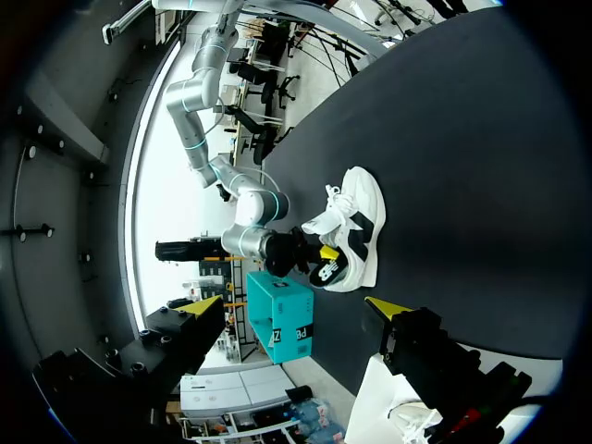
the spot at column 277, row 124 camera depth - 3.1 m.
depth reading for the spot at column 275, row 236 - 0.5 m.
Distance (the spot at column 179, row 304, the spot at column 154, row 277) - 1.0 m.
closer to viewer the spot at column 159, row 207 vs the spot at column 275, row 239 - The spot at column 275, row 239.
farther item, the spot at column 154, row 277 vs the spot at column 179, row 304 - The spot at column 154, row 277.
